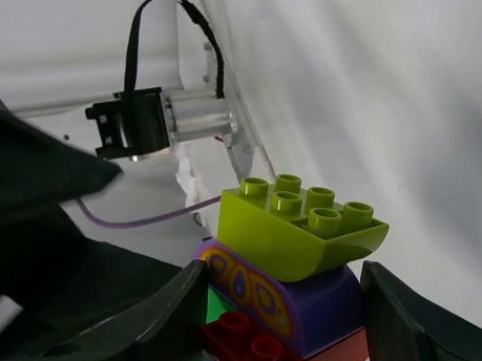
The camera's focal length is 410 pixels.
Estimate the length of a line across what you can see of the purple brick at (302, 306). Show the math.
Actual size ≈ 4.9 cm
Opposite edges: (215, 289), (362, 319)
Apparent size = sqrt((362 - 215)^2 + (319 - 289)^2) = 150 px
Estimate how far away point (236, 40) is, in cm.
47.9
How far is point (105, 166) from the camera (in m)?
0.159
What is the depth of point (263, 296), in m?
0.121
